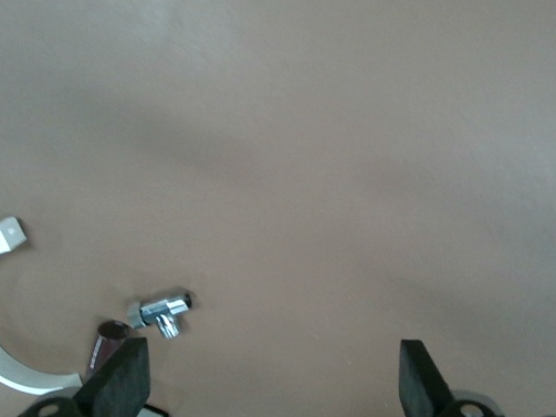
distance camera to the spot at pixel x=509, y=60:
33.2 cm.
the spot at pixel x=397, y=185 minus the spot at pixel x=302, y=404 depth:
-6.8 cm.
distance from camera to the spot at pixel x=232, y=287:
41.3 cm.
